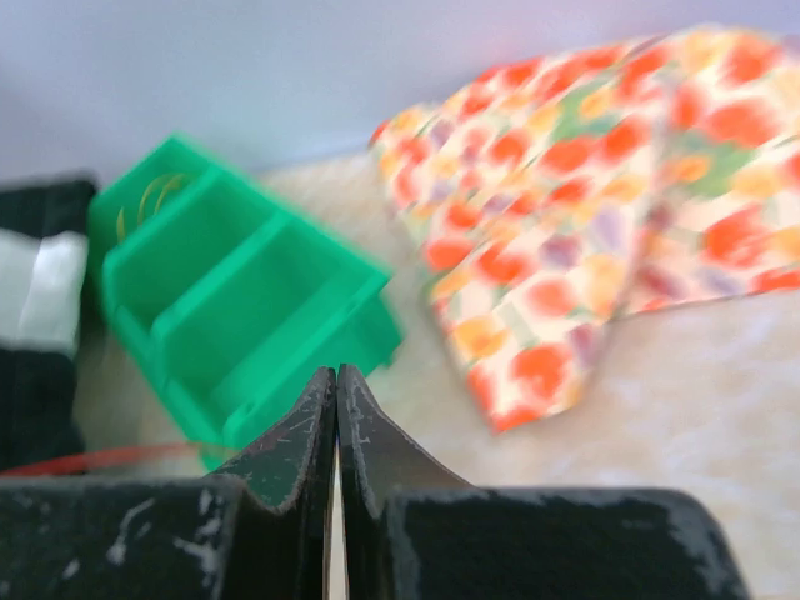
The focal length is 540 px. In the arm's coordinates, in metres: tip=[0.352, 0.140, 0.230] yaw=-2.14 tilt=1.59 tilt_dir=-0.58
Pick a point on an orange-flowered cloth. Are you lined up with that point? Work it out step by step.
Orange-flowered cloth: pixel (641, 175)
Going straight down, the gripper lands at: (485, 579)
Error right in the image ≈ 0.153 m
Error up in the image ≈ 0.214 m
Image right, in the arm's axes = (cos(yaw), sin(yaw)) = (cos(-2.14), sin(-2.14)) = (-0.539, -0.842)
Image up, in the arm's axes = (-sin(yaw), cos(yaw)) = (0.842, -0.539)
Move = error right · image right + error up · image up = 0.153 · (-0.539, -0.842) + 0.214 · (0.842, -0.539) = (0.098, -0.244) m
New position = tip + move = (0.352, 0.140) + (0.098, -0.244) = (0.450, -0.104) m
Length of the move = √(0.098² + (-0.244)²) = 0.263 m
Lined up (within 0.02 m)? 0.263 ≥ 0.02, so no
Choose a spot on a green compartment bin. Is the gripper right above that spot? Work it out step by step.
Green compartment bin: pixel (244, 305)
Going straight down, the gripper lands at: (485, 579)
Error right in the image ≈ -0.146 m
Error up in the image ≈ 0.201 m
Image right, in the arm's axes = (cos(yaw), sin(yaw)) = (cos(-2.14), sin(-2.14)) = (-0.539, -0.842)
Image up, in the arm's axes = (-sin(yaw), cos(yaw)) = (0.842, -0.539)
Move = error right · image right + error up · image up = -0.146 · (-0.539, -0.842) + 0.201 · (0.842, -0.539) = (0.248, 0.015) m
New position = tip + move = (0.352, 0.140) + (0.248, 0.015) = (0.600, 0.155) m
Length of the move = √(0.248² + 0.015²) = 0.248 m
Lined up (within 0.02 m)? 0.248 ≥ 0.02, so no
